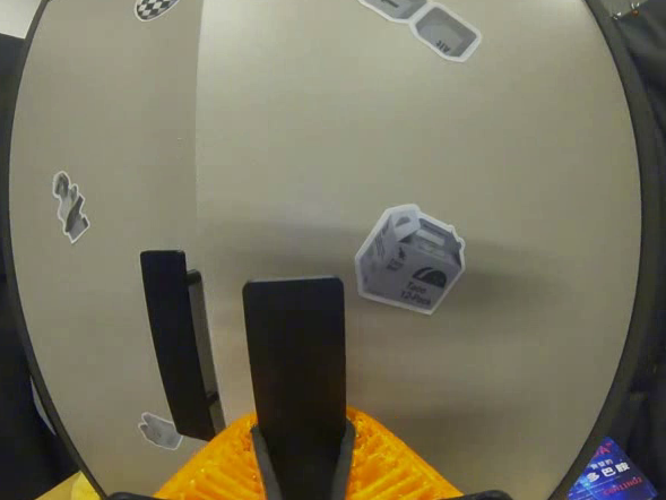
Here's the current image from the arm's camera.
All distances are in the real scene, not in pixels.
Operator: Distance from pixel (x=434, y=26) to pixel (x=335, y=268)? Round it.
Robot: 15 centimeters
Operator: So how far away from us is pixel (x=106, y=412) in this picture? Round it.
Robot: 25 centimeters
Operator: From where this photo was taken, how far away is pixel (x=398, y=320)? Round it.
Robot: 17 centimeters
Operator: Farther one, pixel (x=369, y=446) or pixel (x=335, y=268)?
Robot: Pixel (x=335, y=268)
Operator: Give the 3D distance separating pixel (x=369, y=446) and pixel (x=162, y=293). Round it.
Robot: 14 centimeters
